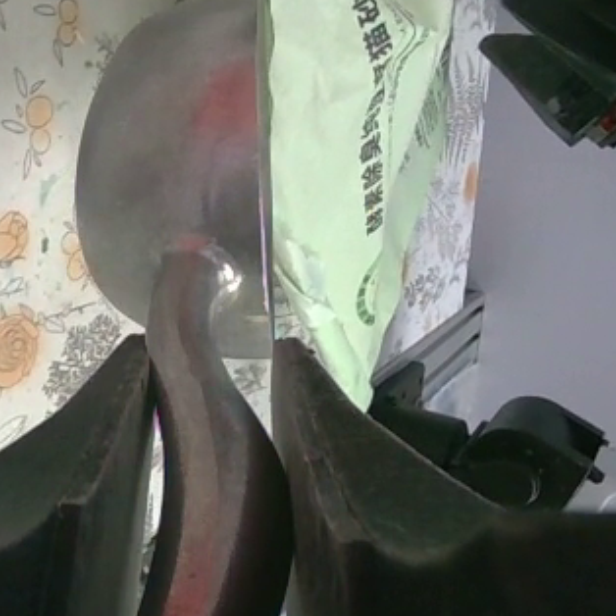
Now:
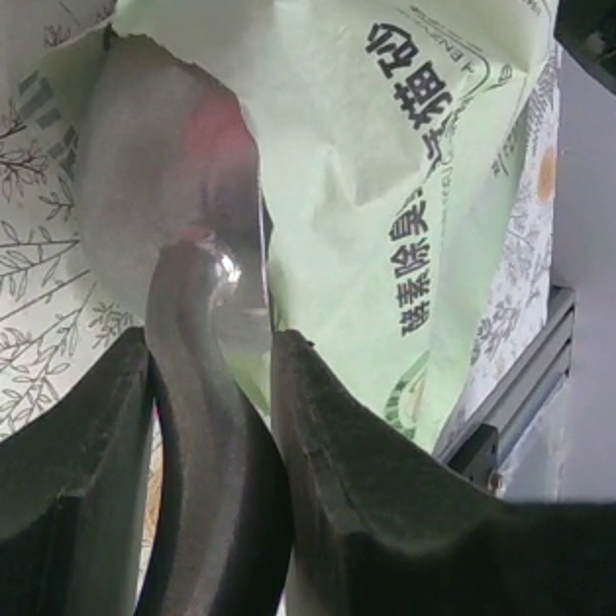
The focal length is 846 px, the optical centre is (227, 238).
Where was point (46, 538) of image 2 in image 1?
on the gripper
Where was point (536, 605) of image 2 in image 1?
on the gripper
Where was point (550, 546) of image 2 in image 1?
on the gripper
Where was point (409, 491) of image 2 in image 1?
on the gripper
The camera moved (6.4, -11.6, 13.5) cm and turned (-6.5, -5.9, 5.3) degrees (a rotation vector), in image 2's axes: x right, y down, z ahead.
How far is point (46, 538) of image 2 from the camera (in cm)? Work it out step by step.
Match in image 1: it moves with the camera, so can't triangulate
Estimated depth ≈ 6.3 cm
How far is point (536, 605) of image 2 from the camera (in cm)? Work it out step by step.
Match in image 1: it moves with the camera, so can't triangulate
Estimated depth ≈ 3.4 cm
